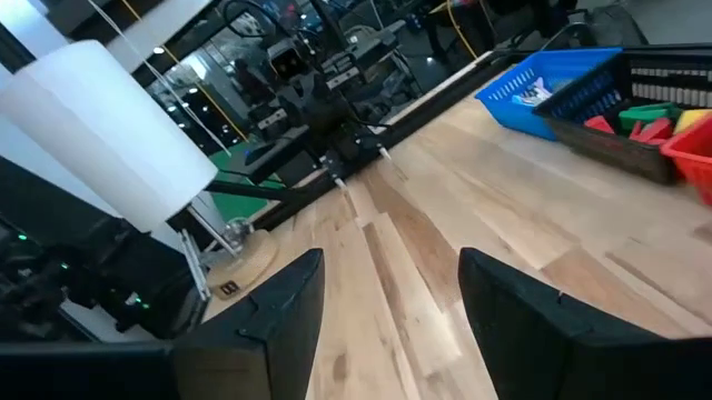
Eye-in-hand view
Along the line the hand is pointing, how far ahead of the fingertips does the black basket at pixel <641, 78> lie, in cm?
28.9 cm.
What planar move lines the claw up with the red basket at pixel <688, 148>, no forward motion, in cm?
21.5 cm to the right, 0.3 cm up.
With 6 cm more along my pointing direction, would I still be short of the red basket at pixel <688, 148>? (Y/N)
Y.
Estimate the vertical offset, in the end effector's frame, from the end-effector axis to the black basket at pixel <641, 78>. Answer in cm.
4.5 cm up.
